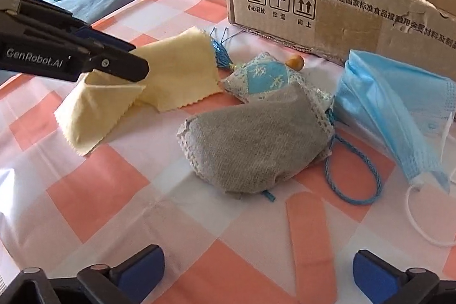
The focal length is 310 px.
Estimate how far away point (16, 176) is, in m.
0.18
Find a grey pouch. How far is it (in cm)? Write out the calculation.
Location: (257, 143)
Endpoints: (191, 166), (328, 120)
Size in the image = √((328 − 191)² + (166 − 120)²) = 145 px
Real size ≈ 8.7 cm
Distance from the camera = focal length × real size / size in the image = 310 × 8.7 / 145 = 18.6 cm
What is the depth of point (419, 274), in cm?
9.2
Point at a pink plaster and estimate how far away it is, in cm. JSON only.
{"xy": [309, 251], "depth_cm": 15.5}
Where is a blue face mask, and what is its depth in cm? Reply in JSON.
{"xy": [395, 101], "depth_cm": 14.9}
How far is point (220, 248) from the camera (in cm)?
15.5
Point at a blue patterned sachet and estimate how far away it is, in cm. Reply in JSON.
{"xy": [266, 76], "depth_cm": 20.6}
